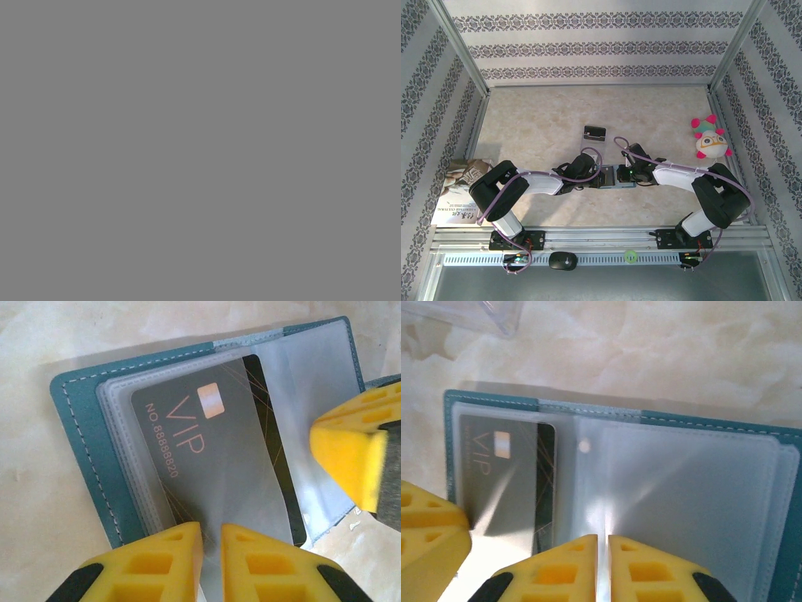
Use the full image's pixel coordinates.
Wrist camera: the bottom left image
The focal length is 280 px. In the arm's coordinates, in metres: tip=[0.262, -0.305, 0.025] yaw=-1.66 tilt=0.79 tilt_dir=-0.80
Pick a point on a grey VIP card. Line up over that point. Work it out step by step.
Grey VIP card: pixel (211, 469)
Spot straight below the gripper: (203, 534)
Offset right in the picture ≈ 0.002 m
Offset up in the picture ≈ 0.023 m
Picture right, in the arm's axes = (cos(yaw), sin(yaw)) = (cos(-1.66), sin(-1.66)) = (-0.089, -0.996)
Picture up, in the arm's axes = (-sin(yaw), cos(yaw)) = (0.996, -0.089)
Move = offset right · picture right + offset up · picture up = 0.002 · (-0.089, -0.996) + 0.023 · (0.996, -0.089) = (0.023, -0.004) m
New position = tip + move = (0.262, -0.305) + (0.023, -0.004) = (0.285, -0.309) m
Distance to move = √(0.023² + (-0.004)²) = 0.023 m
Lined up before the move (within 0.02 m)? 0.023 ≥ 0.02, so no
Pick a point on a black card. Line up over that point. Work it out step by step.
Black card: pixel (267, 434)
Spot straight below the gripper: (203, 534)
Offset right in the picture ≈ 0.030 m
Offset up in the picture ≈ 0.038 m
Picture right, in the arm's axes = (cos(yaw), sin(yaw)) = (cos(-1.66), sin(-1.66)) = (-0.089, -0.996)
Picture up, in the arm's axes = (-sin(yaw), cos(yaw)) = (0.996, -0.089)
Move = offset right · picture right + offset up · picture up = 0.030 · (-0.089, -0.996) + 0.038 · (0.996, -0.089) = (0.035, -0.033) m
New position = tip + move = (0.262, -0.305) + (0.035, -0.033) = (0.297, -0.338) m
Distance to move = √(0.035² + (-0.033)²) = 0.048 m
Lined up before the move (within 0.02 m)? 0.048 ≥ 0.02, so no
